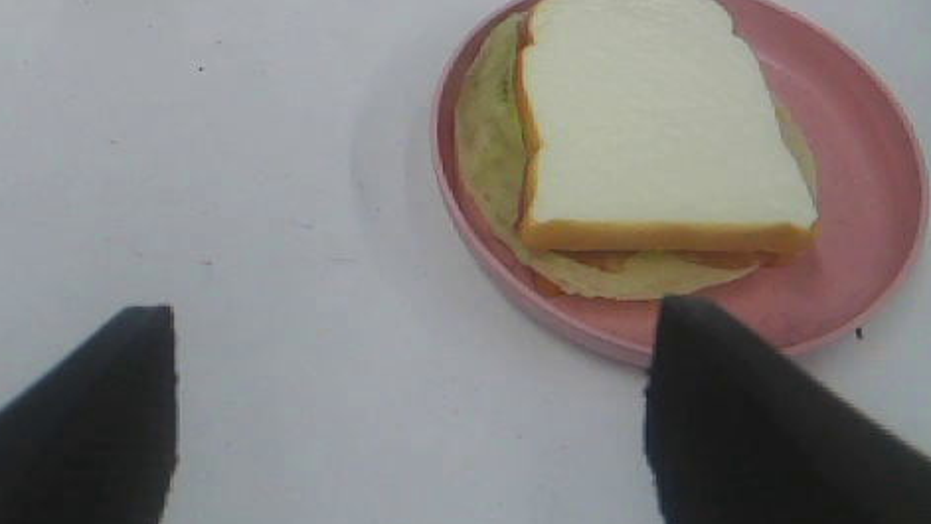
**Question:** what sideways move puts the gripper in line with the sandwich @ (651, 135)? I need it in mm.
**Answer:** Roughly 102 millimetres to the right for the sandwich @ (651, 135).

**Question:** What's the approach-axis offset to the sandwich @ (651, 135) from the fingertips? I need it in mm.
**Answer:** 265 millimetres ahead.

